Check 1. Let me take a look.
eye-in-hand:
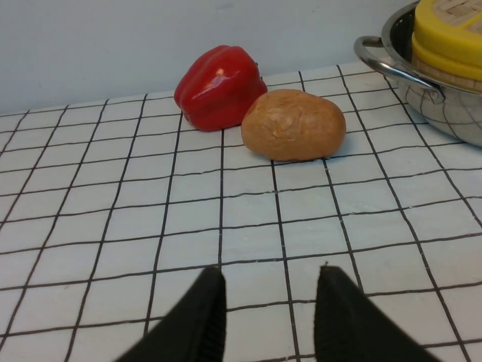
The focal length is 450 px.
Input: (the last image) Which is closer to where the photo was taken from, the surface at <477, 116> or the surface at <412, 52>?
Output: surface at <477, 116>
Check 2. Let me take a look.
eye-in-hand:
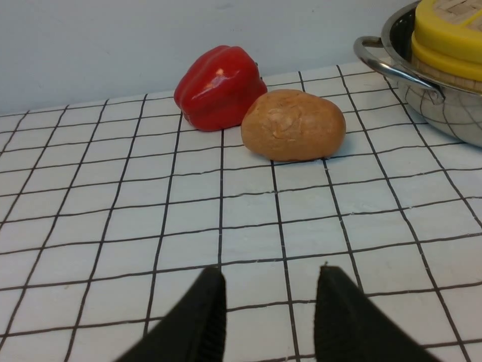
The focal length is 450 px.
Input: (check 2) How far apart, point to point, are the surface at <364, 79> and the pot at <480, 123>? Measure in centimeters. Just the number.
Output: 18.3
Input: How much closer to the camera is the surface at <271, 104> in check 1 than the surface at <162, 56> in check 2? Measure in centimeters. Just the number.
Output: 15.7
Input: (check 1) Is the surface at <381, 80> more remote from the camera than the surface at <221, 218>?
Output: Yes
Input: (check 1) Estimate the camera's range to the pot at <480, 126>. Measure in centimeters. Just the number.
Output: 34.9
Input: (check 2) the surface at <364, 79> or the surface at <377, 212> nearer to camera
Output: surface at <377, 212>
